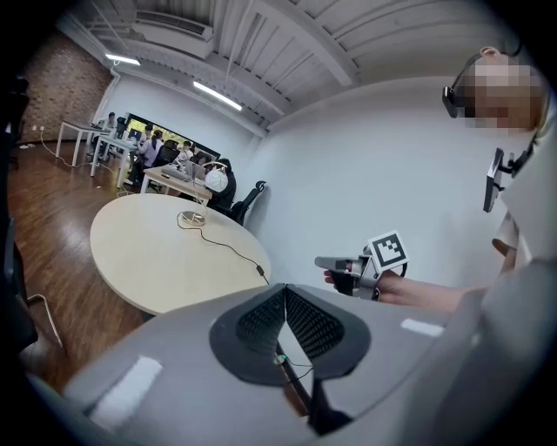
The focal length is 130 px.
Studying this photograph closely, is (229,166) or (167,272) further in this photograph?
(229,166)

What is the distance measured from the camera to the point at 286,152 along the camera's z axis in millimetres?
1899

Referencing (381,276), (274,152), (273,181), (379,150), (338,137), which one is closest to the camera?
(381,276)

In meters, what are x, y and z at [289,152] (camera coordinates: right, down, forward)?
(0.143, -1.056, 1.838)

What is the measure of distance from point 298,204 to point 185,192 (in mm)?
1196

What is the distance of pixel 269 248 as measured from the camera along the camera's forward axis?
1.430 meters

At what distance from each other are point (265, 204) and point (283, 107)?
214.5cm

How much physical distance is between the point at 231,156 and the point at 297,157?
9.507 feet

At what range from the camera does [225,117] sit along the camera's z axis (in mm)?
3103

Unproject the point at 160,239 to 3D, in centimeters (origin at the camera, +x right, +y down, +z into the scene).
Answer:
(-51.1, 7.6, 44.9)

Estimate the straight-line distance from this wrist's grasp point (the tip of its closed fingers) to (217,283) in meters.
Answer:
0.458

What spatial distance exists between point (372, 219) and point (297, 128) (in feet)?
6.523

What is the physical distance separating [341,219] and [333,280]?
0.695 meters

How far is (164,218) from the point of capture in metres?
0.585

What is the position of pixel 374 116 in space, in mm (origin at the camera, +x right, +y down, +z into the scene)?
(861, -964, 845)

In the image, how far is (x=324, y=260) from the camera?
27.9 cm

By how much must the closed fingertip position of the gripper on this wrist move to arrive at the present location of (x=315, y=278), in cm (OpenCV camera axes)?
(25.0, 35.3, 78.5)

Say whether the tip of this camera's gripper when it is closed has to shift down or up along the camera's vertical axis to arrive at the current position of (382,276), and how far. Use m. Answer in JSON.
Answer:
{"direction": "down", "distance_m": 0.050}

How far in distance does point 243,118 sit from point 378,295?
4167mm

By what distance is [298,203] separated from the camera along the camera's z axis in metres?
1.304

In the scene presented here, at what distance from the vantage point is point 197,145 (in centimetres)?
313.7

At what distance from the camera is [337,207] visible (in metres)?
0.951

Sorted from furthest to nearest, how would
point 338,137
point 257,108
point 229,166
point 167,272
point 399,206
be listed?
point 257,108, point 229,166, point 338,137, point 399,206, point 167,272

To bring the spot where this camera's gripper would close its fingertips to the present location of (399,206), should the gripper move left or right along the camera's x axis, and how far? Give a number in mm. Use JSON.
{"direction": "right", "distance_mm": 691}

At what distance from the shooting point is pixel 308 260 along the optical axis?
999mm

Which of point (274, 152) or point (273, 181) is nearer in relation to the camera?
point (273, 181)
